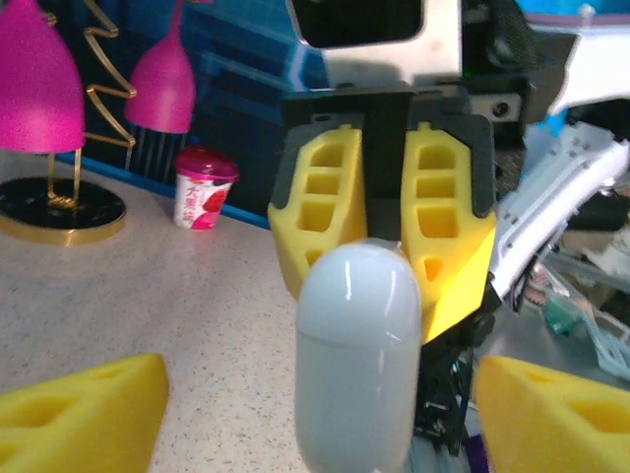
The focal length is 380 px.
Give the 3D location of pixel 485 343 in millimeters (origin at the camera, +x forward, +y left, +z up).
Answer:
(583, -261, -164)

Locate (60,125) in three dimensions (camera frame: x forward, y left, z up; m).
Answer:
(0.333, 0.224, 0.097)

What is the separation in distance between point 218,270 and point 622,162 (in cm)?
48.0

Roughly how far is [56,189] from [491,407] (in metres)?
0.59

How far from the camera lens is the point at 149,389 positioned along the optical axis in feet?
0.27

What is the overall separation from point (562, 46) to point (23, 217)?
1.803ft

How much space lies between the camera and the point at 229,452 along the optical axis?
0.995 ft

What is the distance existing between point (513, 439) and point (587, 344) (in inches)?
31.36

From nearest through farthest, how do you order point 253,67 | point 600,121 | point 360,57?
point 360,57 → point 600,121 → point 253,67

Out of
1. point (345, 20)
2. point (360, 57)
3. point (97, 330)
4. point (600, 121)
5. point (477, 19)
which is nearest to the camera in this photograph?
point (345, 20)

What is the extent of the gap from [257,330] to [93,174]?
16.99 inches

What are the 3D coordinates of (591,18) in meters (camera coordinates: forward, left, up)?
(0.308, -0.224, 0.177)

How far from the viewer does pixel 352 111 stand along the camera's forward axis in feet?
0.47

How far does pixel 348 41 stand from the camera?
0.422ft

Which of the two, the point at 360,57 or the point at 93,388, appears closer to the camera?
the point at 93,388

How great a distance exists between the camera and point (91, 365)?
1.083 feet

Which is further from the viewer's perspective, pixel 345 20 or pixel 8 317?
pixel 8 317

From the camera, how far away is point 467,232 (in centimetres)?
10.1

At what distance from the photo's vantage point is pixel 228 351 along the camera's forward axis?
15.69 inches

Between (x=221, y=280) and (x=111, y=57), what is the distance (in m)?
0.44

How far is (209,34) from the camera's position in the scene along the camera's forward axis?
2.018ft

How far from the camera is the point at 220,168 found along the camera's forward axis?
0.56m

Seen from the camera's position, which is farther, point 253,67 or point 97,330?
point 253,67
